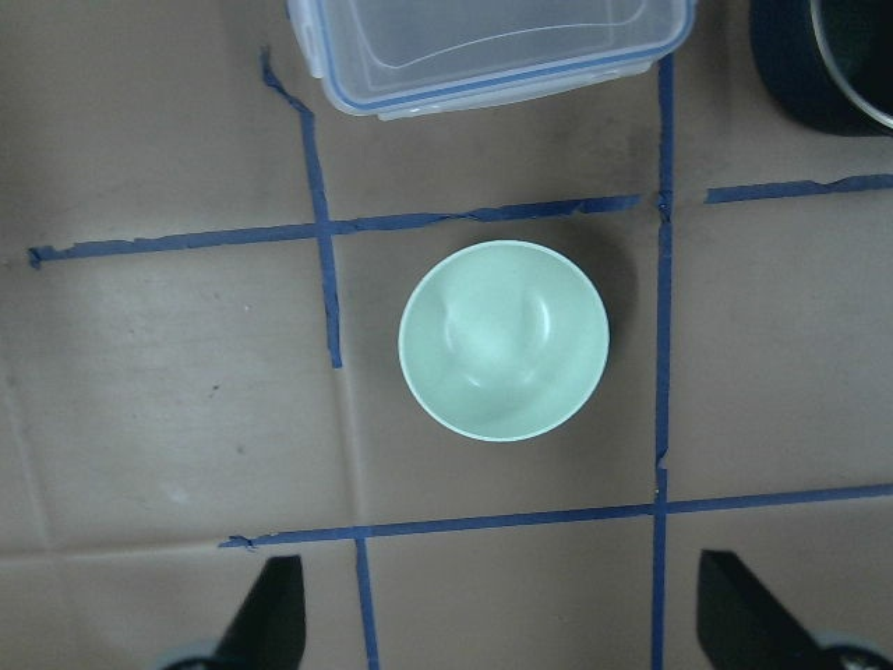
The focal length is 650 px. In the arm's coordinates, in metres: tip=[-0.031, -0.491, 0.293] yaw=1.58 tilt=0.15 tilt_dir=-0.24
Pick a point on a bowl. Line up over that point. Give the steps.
Bowl: at (504, 327)
Where the gripper would land: (483, 321)
Error right in the picture ≈ 0.014 m
Error up in the picture ≈ -0.003 m
Picture right, in the arm's axes = (cos(yaw), sin(yaw)) = (cos(1.58), sin(1.58)) = (-0.009, 1.000)
Picture up, in the arm's axes = (-sin(yaw), cos(yaw)) = (-1.000, -0.009)
Move = error right * picture right + error up * picture up = 0.014 * (-0.009, 1.000) + (-0.003) * (-1.000, -0.009) = (0.003, 0.014) m
New position = tip + move = (-0.031, -0.491) + (0.003, 0.014) = (-0.028, -0.477) m
Distance to move = sqrt(0.003^2 + 0.014^2) = 0.014 m
Lined up before moving (within 0.02 m)? 0.014 < 0.02, so yes
